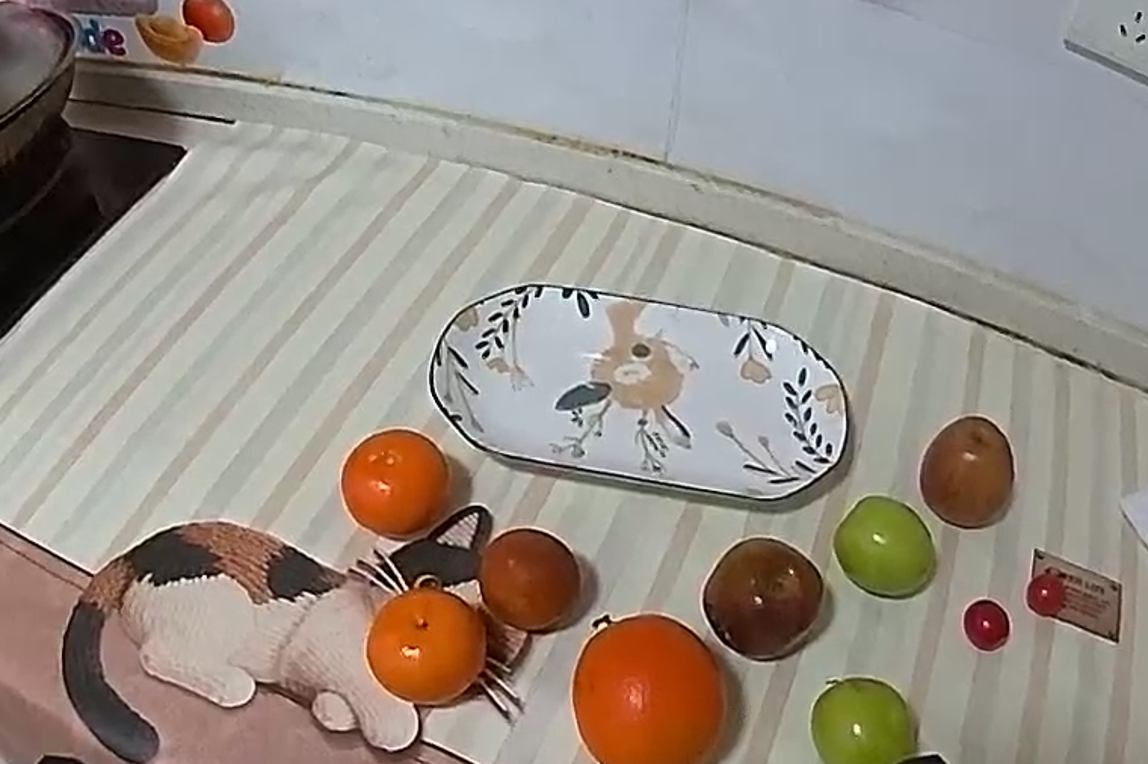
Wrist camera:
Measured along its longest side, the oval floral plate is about 28 cm.
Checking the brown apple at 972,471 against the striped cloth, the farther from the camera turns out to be the striped cloth.
